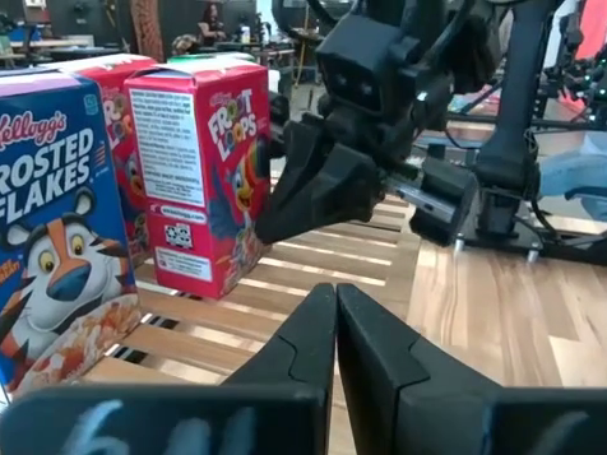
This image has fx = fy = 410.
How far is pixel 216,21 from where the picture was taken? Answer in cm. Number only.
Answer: 559
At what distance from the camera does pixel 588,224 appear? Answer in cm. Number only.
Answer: 72
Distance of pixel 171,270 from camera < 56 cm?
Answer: yes
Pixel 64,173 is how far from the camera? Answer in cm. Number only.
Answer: 16
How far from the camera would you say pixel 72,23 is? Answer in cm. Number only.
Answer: 391
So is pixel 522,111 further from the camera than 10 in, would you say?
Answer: yes
